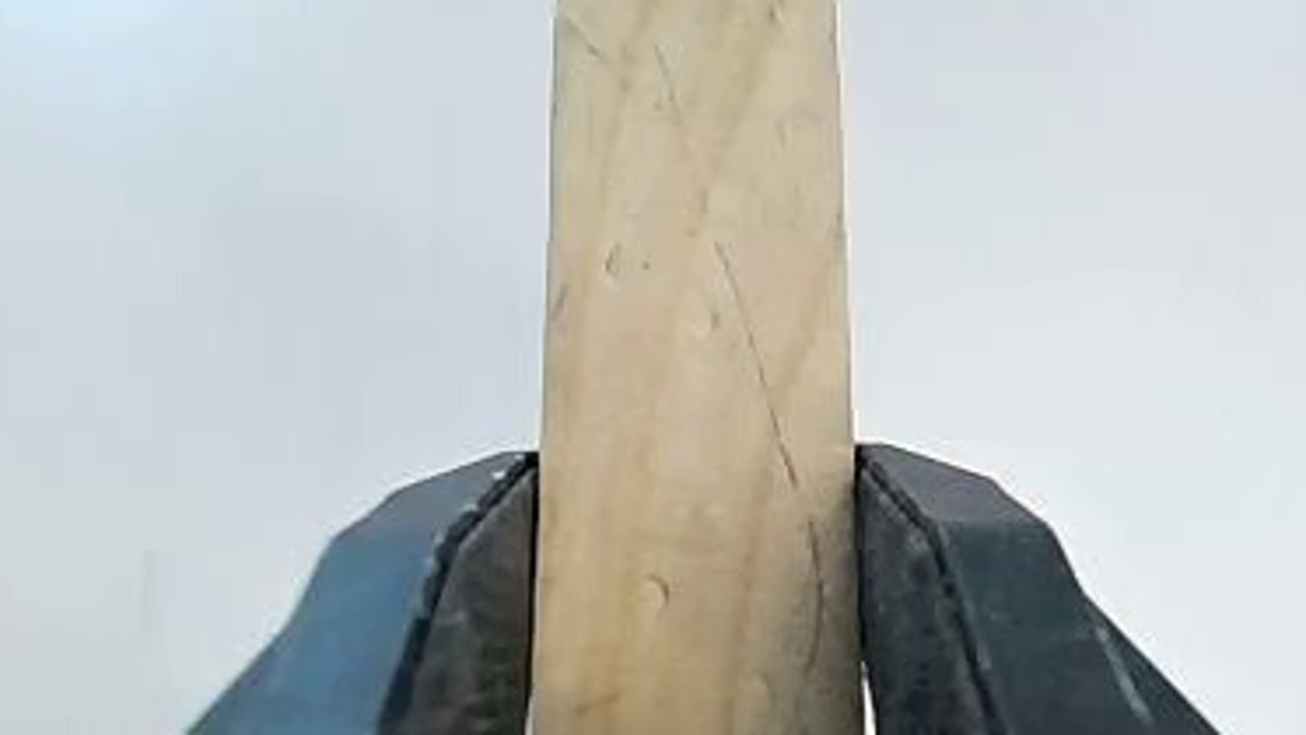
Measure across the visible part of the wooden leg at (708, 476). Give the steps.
True span ≈ 2.8 cm
Edges: (540, 476), (852, 476)
Apparent span = 852 - 540 = 312 px
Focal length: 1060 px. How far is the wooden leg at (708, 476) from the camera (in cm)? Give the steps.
Distance from the camera = focal length * true span / apparent span = 1060 * 2.8 / 312 = 9.5 cm
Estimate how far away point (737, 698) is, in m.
0.091
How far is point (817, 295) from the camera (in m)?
0.101
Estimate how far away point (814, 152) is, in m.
0.105
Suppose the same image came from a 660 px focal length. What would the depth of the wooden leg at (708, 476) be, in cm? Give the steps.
Distance from the camera = focal length * true span / apparent span = 660 * 2.8 / 312 = 5.9 cm
